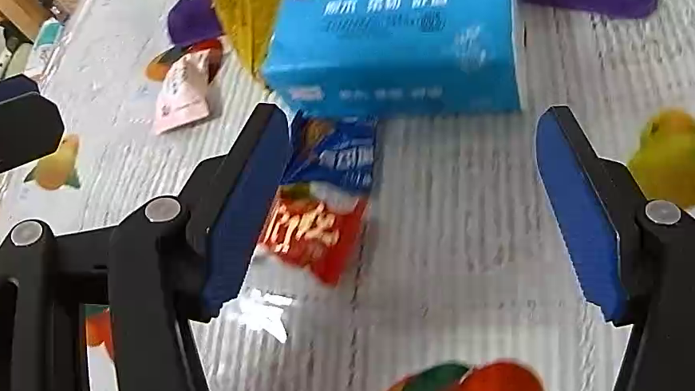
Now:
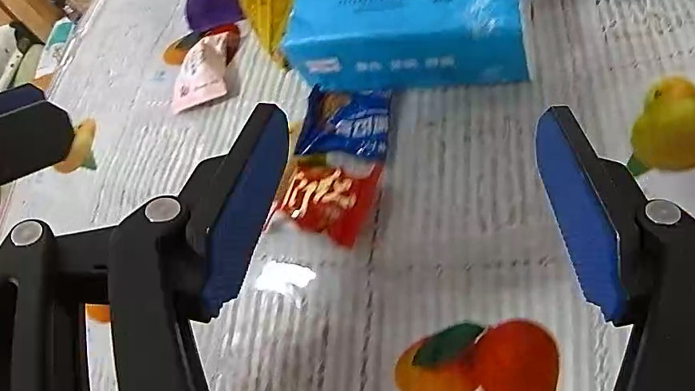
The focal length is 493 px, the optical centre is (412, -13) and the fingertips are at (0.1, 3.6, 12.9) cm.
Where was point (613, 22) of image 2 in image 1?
[610, 48]
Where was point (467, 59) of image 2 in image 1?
[456, 90]
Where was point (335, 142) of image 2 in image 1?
[319, 173]
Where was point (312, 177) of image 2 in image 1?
[295, 211]
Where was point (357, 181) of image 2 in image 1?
[340, 217]
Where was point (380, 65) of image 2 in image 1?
[364, 93]
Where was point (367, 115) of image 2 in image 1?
[351, 145]
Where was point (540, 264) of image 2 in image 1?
[527, 306]
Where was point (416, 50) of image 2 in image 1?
[402, 80]
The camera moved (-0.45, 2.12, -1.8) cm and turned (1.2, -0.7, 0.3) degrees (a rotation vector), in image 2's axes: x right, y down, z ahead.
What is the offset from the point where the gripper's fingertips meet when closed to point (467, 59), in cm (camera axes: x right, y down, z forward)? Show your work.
Same point in image 1: (456, 90)
Lens distortion: small
Without the rotation = (456, 90) rotated by (-1.2, 0.7, -0.3) degrees = (463, 101)
Disparity in y = 101 - 59 = 42 px
Pixels from centre = 101 - (-13) = 114 px
Depth = (focal length * move down - pixels from centre * move ahead) / disparity = (493 * 2.12 - 114 * (-1.8)) / 42 = (1045.16 - (-205.2)) / 42 = 1250.36 / 42 = 29.8 cm
Right of the camera = (x - centre x) * depth / focal length = (467 - 412) * 29.8 / 493 = 3.3 cm
Down from the camera = (y - centre y) * depth / focal length = (59 - (-13)) * 29.8 / 493 = 4.4 cm
Offset = (right, down, depth) - fingertips = (3.3, 4.4, 29.8) - (0.1, 3.6, 12.9) = (3.2, 0.8, 16.9) cm
Would closing now pinch that exact spot? no
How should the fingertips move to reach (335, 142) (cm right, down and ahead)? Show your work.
Same point in image 1: (319, 173)
Lens distortion: too large to triangulate
Depth by eye: about 29.8 cm
Right of the camera: about -4.9 cm
Down from the camera: about 9.8 cm
Offset = (right, down, depth) - fingertips = (-4.9, 9.8, 29.8) - (0.1, 3.6, 12.9) = (-5.0, 6.2, 16.9) cm
Would closing now pinch that exact spot? no
